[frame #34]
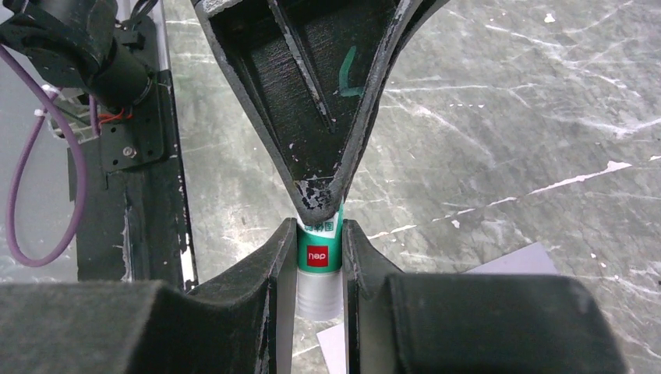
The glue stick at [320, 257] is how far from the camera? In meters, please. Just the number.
0.14
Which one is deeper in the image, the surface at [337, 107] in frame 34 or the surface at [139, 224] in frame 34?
surface at [139, 224] in frame 34
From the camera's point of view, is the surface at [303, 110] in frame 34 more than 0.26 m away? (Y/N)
N.
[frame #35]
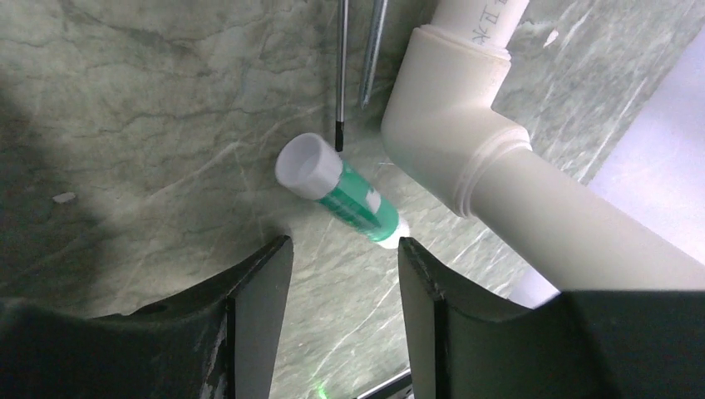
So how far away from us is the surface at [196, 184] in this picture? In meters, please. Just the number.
0.11
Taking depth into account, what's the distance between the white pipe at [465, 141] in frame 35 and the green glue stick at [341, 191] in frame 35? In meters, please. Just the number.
0.04
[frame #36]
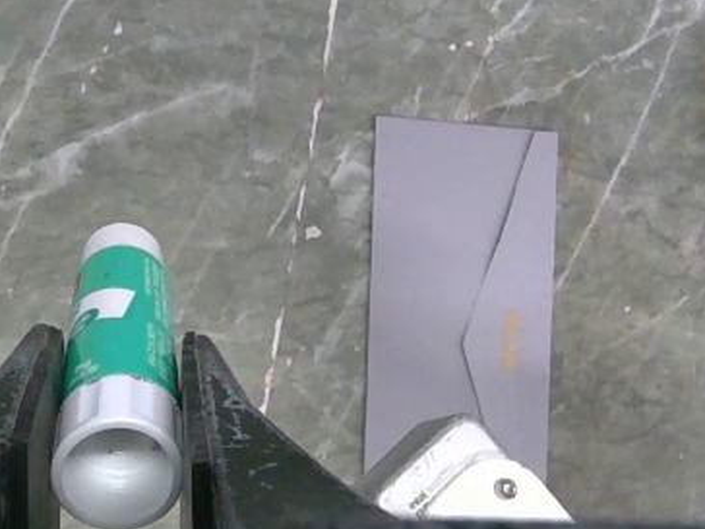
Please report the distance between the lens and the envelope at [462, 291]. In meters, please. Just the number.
0.44
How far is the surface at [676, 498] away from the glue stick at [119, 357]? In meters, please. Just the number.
0.48
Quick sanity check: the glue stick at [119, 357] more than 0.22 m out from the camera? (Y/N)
N.
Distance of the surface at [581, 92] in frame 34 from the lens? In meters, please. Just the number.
0.35
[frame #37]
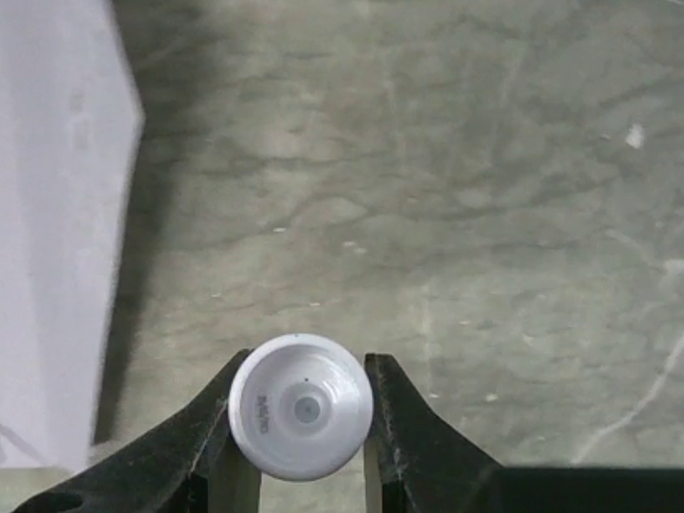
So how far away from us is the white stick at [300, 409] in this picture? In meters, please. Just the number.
0.11
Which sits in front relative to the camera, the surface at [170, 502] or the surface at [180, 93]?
surface at [170, 502]
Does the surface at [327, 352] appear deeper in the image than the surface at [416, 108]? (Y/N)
N.
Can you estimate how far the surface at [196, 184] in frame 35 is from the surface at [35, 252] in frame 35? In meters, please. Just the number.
0.05
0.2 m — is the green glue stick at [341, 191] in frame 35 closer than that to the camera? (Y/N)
Y.
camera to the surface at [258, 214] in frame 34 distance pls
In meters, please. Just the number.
0.34
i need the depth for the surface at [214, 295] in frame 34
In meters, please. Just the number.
0.07
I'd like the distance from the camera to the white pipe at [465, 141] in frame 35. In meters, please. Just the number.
0.11
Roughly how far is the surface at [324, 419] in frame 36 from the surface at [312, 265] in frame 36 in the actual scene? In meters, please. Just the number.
0.07
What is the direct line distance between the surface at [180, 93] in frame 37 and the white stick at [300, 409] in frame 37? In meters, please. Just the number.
0.12
